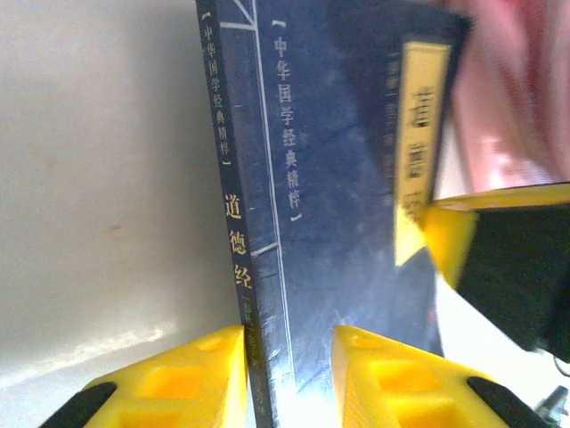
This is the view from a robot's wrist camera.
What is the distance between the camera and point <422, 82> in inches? Looks like 5.3 inches.
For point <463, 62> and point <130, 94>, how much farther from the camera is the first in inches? 2.2 inches behind.
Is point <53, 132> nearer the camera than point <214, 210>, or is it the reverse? Point <53, 132>, by the look of it.
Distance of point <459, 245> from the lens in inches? It's about 5.4 inches away.
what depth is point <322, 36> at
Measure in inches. That's 3.7 inches.
